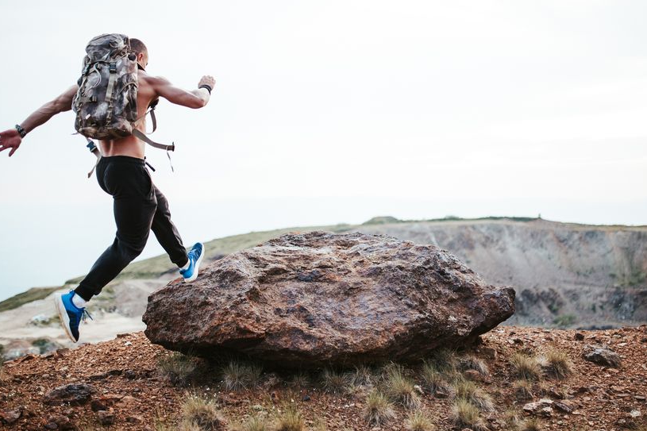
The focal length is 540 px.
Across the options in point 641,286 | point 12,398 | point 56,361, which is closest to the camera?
point 12,398

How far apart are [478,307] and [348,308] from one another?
1.82m

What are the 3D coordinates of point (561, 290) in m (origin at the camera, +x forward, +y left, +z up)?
(25.49, -11.42, -3.62)

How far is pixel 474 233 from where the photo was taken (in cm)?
2948

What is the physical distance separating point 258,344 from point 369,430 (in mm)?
1629

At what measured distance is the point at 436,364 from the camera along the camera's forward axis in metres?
6.91

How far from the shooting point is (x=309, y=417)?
5.72m

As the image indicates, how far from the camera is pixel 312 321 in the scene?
661 cm

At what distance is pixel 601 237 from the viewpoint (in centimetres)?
2683

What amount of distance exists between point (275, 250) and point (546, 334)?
14.9 feet

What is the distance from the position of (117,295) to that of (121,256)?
1757 cm

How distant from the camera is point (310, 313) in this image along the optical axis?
6.71 metres

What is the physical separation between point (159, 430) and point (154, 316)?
1.81 m

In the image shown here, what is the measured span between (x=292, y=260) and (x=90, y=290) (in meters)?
2.86

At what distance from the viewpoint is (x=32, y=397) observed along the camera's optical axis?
611cm

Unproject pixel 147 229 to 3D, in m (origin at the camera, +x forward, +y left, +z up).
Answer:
(5.50, 1.77, -0.14)

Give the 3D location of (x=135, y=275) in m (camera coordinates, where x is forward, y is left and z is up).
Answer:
(24.92, 8.51, -2.69)

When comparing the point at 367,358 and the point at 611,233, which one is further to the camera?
the point at 611,233

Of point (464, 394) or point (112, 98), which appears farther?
point (464, 394)

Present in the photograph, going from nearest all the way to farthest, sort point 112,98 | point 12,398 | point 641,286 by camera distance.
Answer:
point 112,98, point 12,398, point 641,286

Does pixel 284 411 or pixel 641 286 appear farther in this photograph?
pixel 641 286

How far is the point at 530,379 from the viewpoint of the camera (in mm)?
6652

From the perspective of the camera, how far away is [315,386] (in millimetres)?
6365
